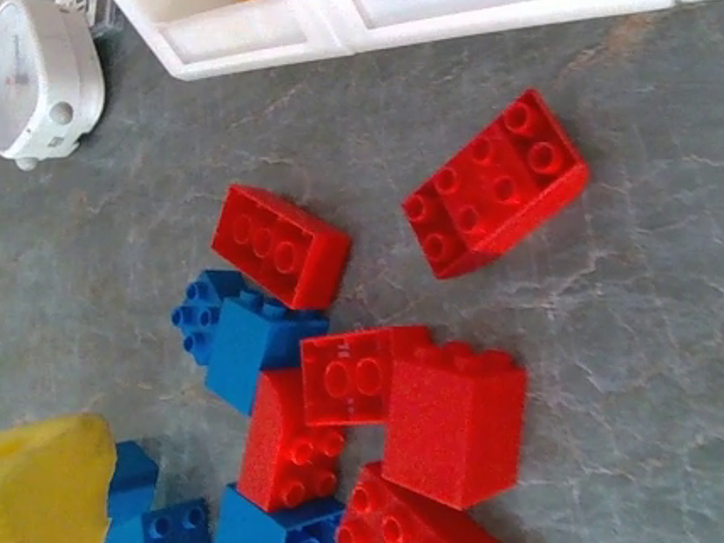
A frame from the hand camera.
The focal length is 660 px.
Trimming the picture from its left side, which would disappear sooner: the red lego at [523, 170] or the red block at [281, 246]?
the red block
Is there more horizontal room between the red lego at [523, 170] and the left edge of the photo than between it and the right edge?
yes
